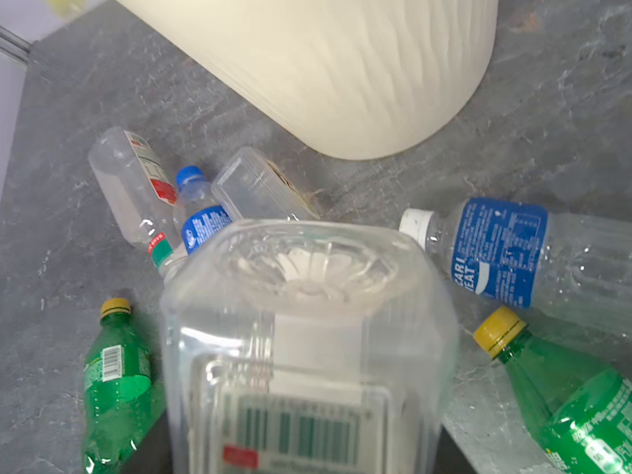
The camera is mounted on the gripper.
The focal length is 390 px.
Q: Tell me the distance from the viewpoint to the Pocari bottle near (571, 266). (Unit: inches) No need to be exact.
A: Looks like 9 in.
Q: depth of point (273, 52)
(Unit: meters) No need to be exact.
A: It's roughly 0.19 m from the lens.
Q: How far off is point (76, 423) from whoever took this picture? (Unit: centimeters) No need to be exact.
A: Its depth is about 46 cm.
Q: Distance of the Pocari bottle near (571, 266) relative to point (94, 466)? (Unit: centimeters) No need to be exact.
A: Looks like 40 cm.
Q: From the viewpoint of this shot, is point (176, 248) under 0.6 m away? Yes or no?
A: yes
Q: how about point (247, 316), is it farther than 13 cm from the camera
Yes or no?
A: no
